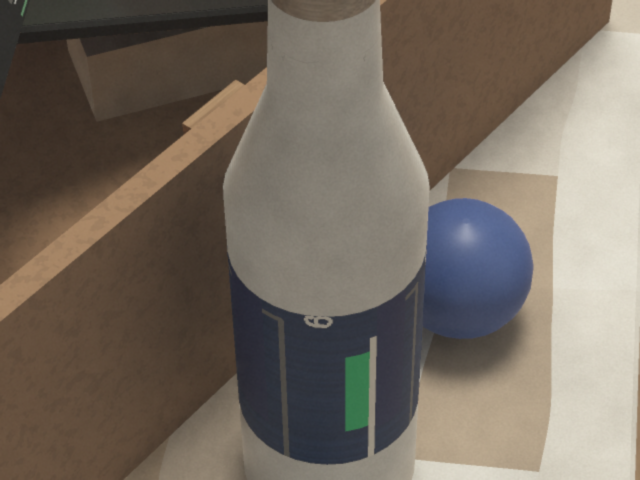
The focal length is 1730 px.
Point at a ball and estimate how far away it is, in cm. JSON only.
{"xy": [473, 269], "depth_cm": 60.4}
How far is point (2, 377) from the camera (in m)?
0.51
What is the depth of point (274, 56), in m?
0.46
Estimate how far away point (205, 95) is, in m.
0.72
